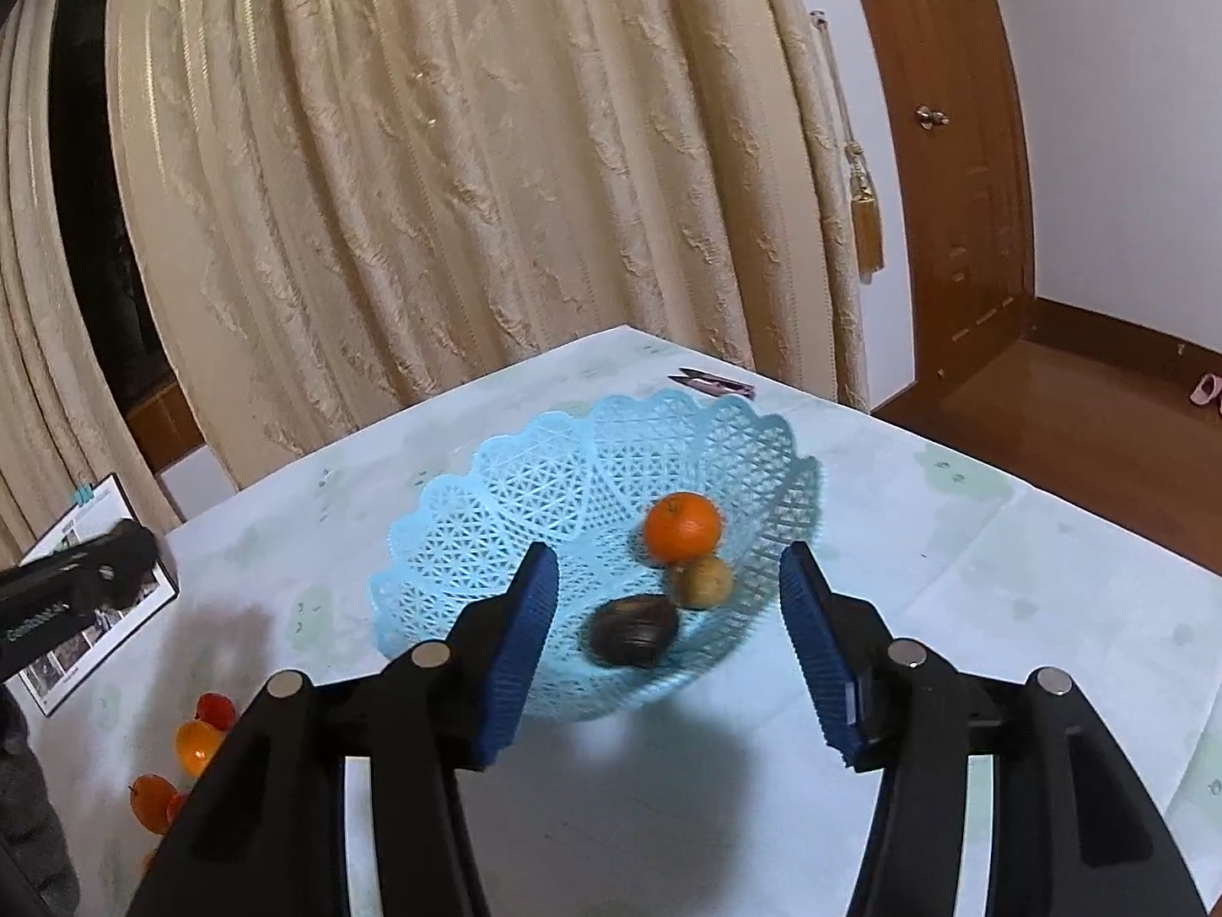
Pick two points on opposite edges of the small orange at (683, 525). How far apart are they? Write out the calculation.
Real size ≈ 3.8 cm
Edges: (643, 538), (720, 514)
Size in the image = √((720 - 643)² + (538 - 514)²) = 81 px
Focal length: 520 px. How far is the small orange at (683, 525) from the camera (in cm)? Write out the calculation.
Depth = focal length · real size / size in the image = 520 · 3.8 / 81 = 24.4 cm
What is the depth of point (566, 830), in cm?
14.5
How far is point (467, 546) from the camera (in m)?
0.27
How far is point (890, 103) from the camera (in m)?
1.11
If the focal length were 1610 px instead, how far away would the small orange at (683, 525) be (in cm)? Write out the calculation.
Depth = focal length · real size / size in the image = 1610 · 3.8 / 81 = 75.5 cm
